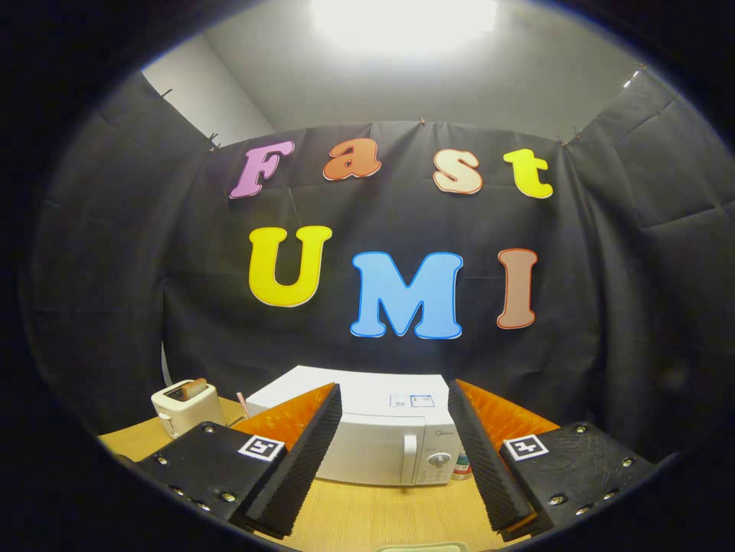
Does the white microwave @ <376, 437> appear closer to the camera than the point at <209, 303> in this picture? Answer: Yep
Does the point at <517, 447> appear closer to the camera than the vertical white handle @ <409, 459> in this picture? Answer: Yep
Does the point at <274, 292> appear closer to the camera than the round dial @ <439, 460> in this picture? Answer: Nope
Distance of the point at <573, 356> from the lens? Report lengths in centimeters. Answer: 58.3 centimeters
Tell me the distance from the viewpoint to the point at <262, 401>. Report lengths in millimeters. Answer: 377 millimeters
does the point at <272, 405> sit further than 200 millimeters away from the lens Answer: Yep
